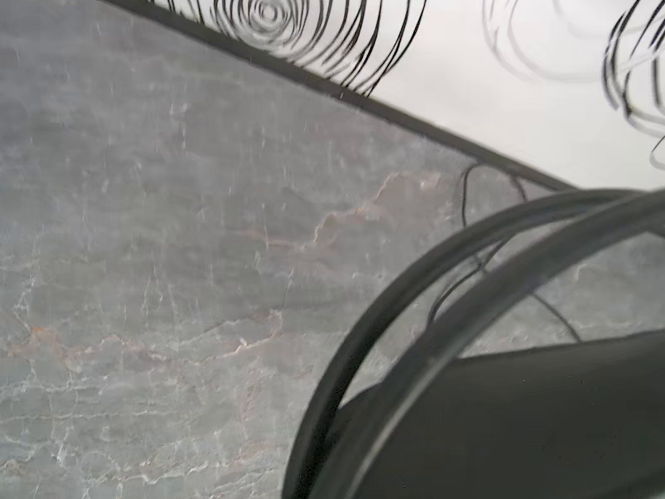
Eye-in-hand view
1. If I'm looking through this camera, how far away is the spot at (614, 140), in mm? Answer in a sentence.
Along the camera's viewing axis, the spot at (614, 140) is 582 millimetres out.
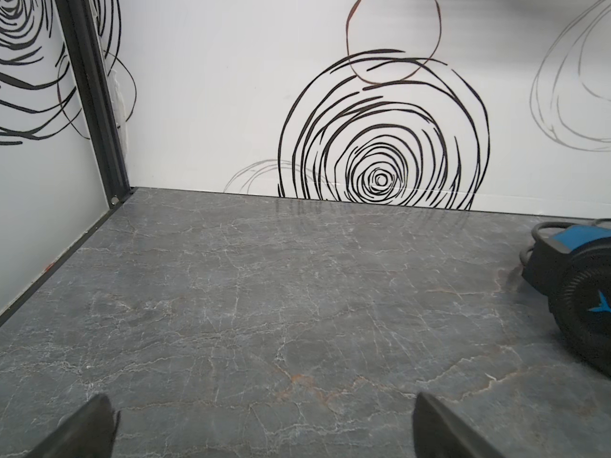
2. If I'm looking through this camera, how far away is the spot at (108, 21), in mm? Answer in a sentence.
Along the camera's viewing axis, the spot at (108, 21) is 421 millimetres out.
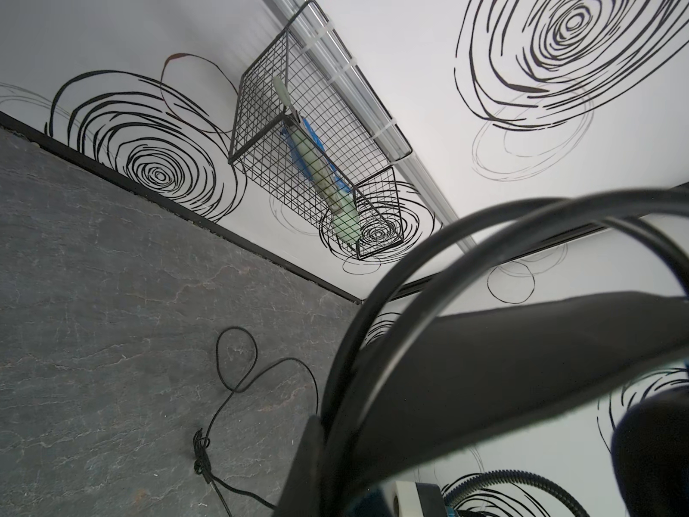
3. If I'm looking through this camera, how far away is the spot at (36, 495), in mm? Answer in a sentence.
Along the camera's viewing axis, the spot at (36, 495) is 307 millimetres out.
